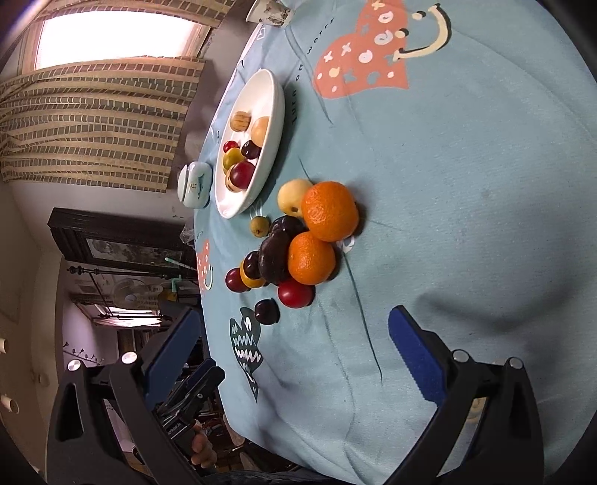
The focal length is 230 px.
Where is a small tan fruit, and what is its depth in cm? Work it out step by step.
Position in the image: (291, 192)
Edges: (286, 214), (298, 178)
Size in pixels = √((298 - 286)² + (214 - 178)²) = 38 px
Real size ≈ 3.5 cm
Depth = focal length × real size / size in pixels = 230 × 3.5 / 38 = 21.2 cm
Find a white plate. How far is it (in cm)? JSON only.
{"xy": [260, 98], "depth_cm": 33.4}
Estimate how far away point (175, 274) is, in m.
1.90
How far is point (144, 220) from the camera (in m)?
1.51
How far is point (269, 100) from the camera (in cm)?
30.6
